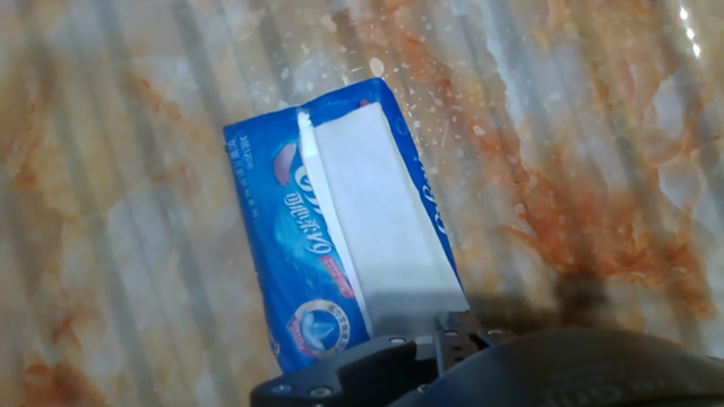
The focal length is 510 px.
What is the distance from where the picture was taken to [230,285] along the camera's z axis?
0.307 m

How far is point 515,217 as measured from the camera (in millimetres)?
308

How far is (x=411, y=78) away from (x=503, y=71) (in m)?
0.056

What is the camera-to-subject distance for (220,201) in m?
0.309

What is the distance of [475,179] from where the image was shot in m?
0.308

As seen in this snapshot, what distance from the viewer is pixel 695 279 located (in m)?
0.306

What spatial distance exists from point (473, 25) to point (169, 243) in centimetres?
22.6

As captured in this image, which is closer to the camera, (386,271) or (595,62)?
(386,271)

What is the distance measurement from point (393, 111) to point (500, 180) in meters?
0.087

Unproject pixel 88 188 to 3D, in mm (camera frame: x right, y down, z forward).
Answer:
(-169, -10, 310)

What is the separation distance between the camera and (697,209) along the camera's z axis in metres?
0.307

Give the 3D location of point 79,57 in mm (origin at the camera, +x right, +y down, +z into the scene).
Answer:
(-176, -90, 312)

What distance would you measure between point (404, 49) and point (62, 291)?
0.252m

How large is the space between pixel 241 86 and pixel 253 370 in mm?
171

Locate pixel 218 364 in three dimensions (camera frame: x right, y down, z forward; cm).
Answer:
(-9.0, 9.5, 30.7)

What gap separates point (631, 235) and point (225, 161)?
248 mm

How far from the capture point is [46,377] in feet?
1.004

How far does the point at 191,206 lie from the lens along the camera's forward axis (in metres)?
0.309

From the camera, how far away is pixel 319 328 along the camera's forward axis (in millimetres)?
250

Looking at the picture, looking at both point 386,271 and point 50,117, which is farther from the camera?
point 50,117
